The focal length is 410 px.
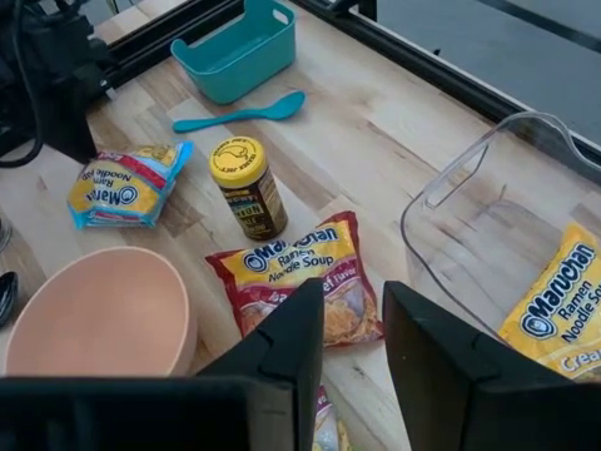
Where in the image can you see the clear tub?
(517, 199)

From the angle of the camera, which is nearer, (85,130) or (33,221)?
(85,130)

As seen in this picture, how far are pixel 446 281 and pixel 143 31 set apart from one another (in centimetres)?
58.6

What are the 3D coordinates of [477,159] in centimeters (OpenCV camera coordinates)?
(19.2, -7.1, 43.2)

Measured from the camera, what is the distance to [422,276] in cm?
37.8

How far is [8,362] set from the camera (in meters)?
0.324

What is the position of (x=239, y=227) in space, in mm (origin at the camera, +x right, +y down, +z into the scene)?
(-65, 2, 440)

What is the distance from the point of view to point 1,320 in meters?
0.416

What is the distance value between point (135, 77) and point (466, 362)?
0.655 m

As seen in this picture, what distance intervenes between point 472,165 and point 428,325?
0.399 meters

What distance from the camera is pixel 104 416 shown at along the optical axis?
3.5 centimetres

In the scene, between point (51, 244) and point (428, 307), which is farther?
point (51, 244)

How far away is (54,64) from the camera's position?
0.358 meters

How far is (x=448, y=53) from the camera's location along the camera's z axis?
179.5 cm

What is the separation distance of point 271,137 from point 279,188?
81 millimetres

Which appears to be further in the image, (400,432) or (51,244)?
(51,244)

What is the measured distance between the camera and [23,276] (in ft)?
1.488

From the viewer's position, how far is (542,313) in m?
0.281
